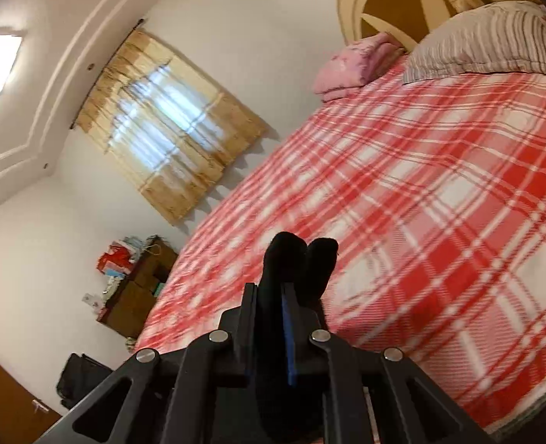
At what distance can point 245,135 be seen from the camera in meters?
2.115

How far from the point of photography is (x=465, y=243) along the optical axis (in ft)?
0.551

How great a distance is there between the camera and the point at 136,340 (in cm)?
182.9

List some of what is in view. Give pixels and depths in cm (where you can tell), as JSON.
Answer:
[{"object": "pants", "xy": [298, 259]}, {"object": "striped pillow", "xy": [487, 42]}, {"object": "headboard", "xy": [386, 4]}, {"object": "bed", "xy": [437, 212], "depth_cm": 22.3}]

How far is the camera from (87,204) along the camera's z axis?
2384 mm

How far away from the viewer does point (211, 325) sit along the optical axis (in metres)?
0.493

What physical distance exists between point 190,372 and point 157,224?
2.806m

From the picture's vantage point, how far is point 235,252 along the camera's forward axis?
701 millimetres

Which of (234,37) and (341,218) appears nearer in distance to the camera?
(341,218)

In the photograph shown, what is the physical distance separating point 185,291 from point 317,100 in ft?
6.424

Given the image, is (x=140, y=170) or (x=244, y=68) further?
(x=140, y=170)

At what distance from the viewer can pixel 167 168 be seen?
222.8cm

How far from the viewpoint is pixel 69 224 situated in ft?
6.762

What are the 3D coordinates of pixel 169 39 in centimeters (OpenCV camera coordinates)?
(-98.9, -179.6, 164.4)

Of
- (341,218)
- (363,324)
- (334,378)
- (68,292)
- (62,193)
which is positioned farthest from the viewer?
(62,193)

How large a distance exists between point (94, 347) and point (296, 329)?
2.468m

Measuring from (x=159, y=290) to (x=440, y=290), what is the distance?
2469 mm

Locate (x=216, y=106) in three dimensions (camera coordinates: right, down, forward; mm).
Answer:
(-515, -1073, 1980)
